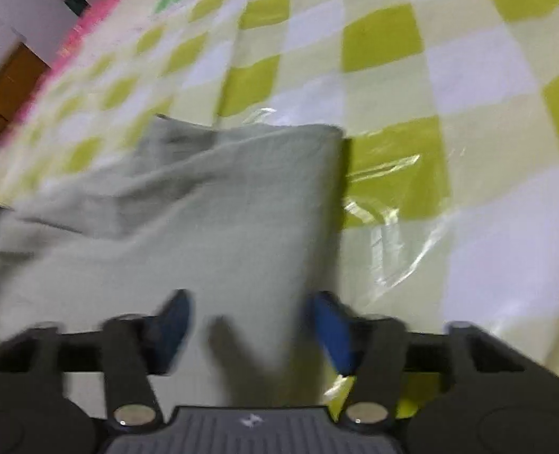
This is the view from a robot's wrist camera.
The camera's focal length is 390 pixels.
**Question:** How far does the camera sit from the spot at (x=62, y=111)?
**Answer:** 51.0 centimeters.

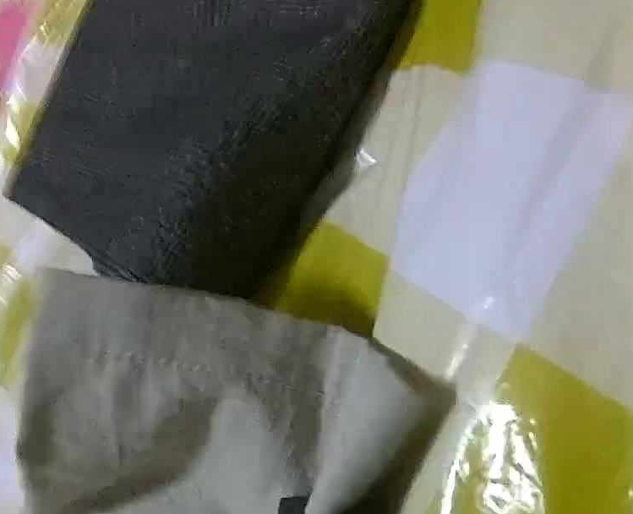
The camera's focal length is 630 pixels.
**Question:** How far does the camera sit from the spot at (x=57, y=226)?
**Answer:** 27.9 centimeters.

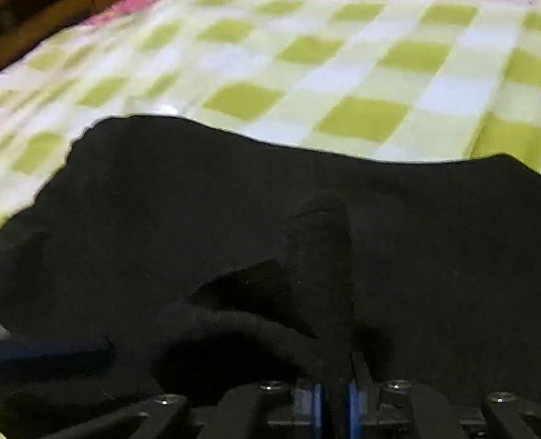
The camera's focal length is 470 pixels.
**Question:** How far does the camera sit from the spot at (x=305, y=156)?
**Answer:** 28.6 centimeters.

